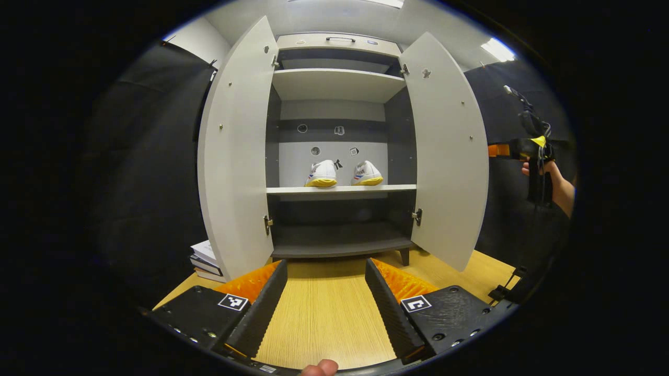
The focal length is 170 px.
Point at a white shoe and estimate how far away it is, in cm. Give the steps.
Position in the image: (321, 178)
Edges: (310, 173), (335, 173)
Span in pixels = 335 − 310 = 25 px
Real span ≈ 6.7 cm
Depth = focal length × real span / span in pixels = 170 × 6.7 / 25 = 45.6 cm
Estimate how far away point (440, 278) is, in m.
0.39
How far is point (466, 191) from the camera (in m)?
0.28
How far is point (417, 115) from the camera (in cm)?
42.0
